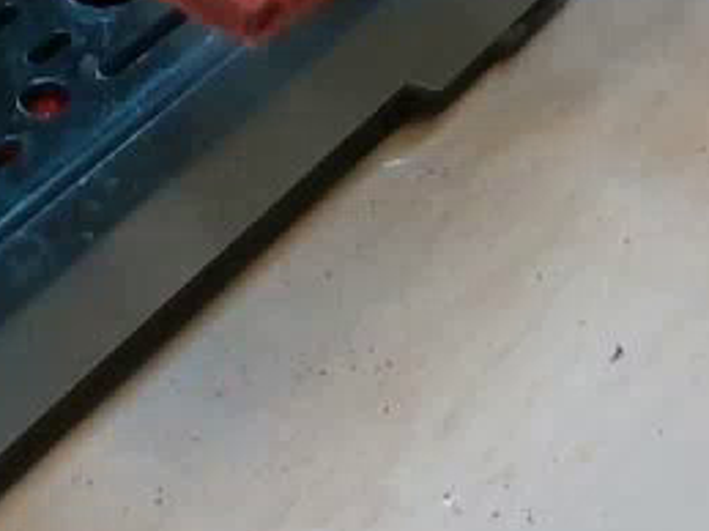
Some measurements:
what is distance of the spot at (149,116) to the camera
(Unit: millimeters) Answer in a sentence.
Its depth is about 345 millimeters.

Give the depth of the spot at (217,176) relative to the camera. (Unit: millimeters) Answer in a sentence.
It's 353 millimeters away.

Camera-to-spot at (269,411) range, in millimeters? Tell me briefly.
Roughly 361 millimeters from the viewpoint.

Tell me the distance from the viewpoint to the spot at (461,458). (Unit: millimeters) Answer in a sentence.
I'd estimate 352 millimeters.

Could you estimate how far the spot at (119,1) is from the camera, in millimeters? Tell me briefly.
About 377 millimeters from the camera.

